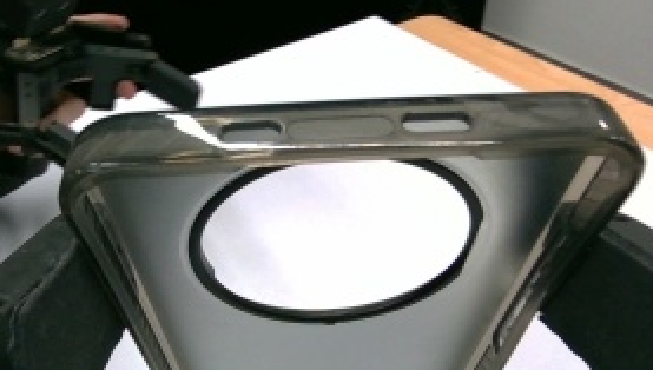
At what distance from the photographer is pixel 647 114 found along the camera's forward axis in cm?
51.8

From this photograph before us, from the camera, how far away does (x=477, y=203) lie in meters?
0.072

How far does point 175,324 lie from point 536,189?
0.062 metres

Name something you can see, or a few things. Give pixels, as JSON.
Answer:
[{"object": "smoky translucent phone case", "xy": [347, 300]}]

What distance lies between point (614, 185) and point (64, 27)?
34.3 cm

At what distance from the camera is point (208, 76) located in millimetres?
600

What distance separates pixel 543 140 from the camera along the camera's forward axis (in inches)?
2.54

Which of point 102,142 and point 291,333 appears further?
point 291,333

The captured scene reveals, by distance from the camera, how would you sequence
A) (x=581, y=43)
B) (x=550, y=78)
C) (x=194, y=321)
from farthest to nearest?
(x=581, y=43) > (x=550, y=78) > (x=194, y=321)

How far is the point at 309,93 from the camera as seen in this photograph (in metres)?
0.554

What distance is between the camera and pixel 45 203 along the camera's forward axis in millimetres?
430

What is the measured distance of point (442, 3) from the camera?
164.6cm

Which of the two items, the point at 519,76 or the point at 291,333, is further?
the point at 519,76

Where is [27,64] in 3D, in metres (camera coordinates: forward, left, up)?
(0.289, 0.176, 0.071)

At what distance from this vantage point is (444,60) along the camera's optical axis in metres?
0.594

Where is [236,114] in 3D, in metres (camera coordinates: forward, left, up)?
(0.065, 0.011, 0.009)
